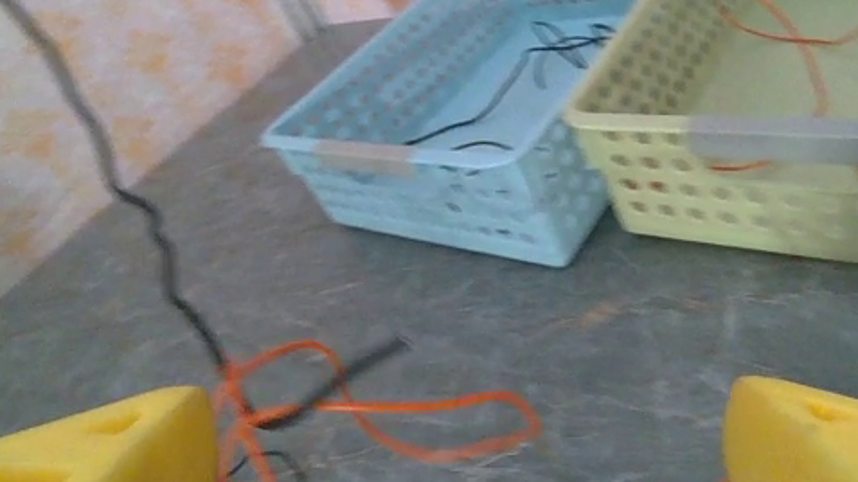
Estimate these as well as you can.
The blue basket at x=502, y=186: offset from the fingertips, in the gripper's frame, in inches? You'd move 0.7 inches to the right, 3.6 inches down and 9.0 inches forward.
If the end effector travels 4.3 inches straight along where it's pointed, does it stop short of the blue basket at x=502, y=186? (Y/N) Y.
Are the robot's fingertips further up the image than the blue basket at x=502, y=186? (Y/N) N.
